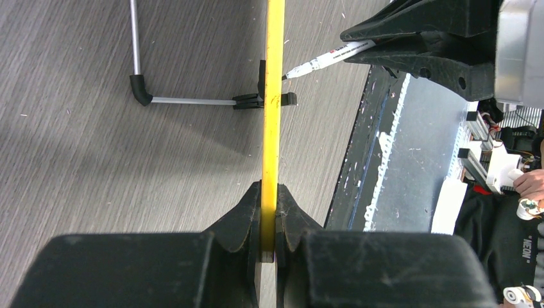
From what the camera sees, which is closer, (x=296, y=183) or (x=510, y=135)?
(x=296, y=183)

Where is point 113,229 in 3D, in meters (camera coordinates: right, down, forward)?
(-0.134, 0.062, 0.233)

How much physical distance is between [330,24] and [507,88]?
0.315m

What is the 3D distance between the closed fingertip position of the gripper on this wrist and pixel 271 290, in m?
0.091

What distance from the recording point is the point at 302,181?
37.9 cm

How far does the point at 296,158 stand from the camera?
1.199ft

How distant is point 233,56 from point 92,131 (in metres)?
0.150

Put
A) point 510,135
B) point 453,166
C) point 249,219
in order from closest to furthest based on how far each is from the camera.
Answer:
1. point 249,219
2. point 453,166
3. point 510,135

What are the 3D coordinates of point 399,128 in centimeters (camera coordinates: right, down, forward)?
(24.9, -5.3, 53.9)

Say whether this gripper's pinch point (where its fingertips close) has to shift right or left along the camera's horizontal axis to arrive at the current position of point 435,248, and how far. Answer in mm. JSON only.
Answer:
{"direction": "right", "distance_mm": 22}

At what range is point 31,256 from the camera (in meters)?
0.200

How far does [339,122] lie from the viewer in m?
0.417

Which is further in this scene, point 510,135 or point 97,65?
point 510,135

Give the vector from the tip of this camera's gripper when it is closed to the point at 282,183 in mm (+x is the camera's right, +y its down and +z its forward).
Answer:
(16, 17, 205)

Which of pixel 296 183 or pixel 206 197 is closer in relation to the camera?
pixel 206 197

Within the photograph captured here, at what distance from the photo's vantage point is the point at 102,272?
0.032 m

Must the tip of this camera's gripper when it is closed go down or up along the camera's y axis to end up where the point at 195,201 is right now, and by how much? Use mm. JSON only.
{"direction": "down", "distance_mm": 28}

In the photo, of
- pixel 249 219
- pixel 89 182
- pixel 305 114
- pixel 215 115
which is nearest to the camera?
pixel 249 219

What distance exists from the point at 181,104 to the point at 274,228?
8.11 inches

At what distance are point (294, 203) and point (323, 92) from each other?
0.303 metres

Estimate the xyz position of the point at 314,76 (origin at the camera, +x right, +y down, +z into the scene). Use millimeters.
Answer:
(58, -106, 372)

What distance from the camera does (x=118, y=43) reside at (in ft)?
0.724

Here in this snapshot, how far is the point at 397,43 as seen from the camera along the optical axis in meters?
0.209

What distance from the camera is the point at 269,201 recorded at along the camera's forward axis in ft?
0.350

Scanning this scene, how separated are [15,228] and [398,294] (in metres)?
0.255

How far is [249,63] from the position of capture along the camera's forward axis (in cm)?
30.3
